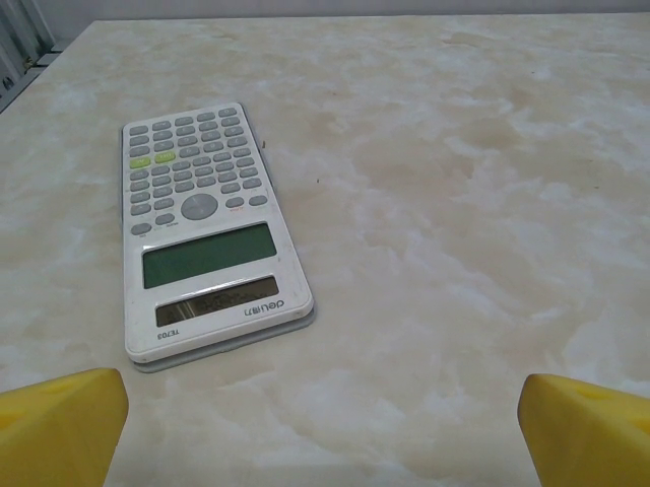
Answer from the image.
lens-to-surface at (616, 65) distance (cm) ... 31.4
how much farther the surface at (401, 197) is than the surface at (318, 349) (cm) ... 5.7
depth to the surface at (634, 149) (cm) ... 24.6
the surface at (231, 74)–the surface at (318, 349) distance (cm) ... 25.0
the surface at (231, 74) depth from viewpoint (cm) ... 32.2
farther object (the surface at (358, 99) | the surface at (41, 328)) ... surface at (358, 99)
